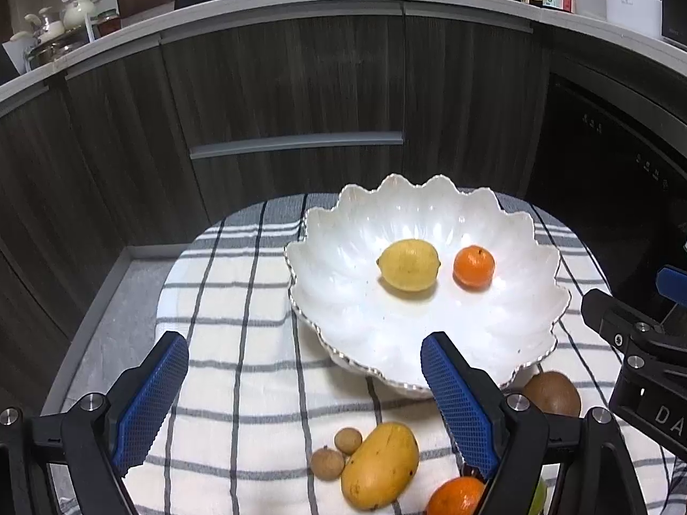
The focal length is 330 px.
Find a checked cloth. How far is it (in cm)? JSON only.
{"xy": [226, 495], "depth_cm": 20.2}
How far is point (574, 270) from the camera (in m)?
0.33
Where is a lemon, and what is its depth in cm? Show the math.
Position in the image: (408, 265)
Edges: (382, 277), (437, 254)
Size in the image = √((437 − 382)² + (277 − 254)²) = 60 px
Actual size ≈ 6.1 cm
Depth = focal length × actual size ÷ size in the image = 330 × 6.1 ÷ 60 = 33.5 cm
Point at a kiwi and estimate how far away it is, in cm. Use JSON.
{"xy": [550, 391], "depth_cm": 19.1}
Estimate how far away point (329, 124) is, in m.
0.80
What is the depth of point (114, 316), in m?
0.98
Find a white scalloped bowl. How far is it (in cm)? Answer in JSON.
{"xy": [372, 330], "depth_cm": 30.9}
